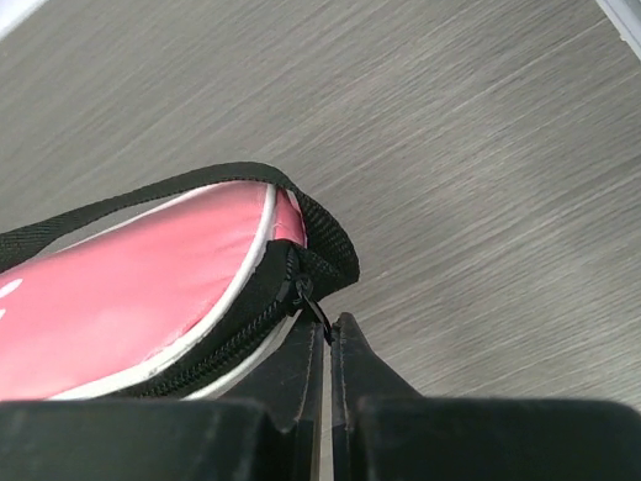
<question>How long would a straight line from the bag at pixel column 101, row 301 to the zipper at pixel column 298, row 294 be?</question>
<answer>Approximately 6.8 cm</answer>
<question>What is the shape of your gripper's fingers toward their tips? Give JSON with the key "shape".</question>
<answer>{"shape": "tapered"}</answer>
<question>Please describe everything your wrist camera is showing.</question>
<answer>A pink fabric bag or pouch with white piping, a black strap and a black zipper lies at the left on a grey surface with a streaked, wood-like grain. My dark gripper fingers come up from the bottom edge, with their tips at the zipper's pull. Bits of something white show at the top corners.</answer>
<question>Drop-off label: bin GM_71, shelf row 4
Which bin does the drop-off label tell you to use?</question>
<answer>Bin GM_71</answer>
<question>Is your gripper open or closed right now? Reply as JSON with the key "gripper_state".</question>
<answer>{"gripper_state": "closed"}</answer>
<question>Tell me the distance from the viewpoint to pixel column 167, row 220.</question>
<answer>Approximately 16.5 cm</answer>
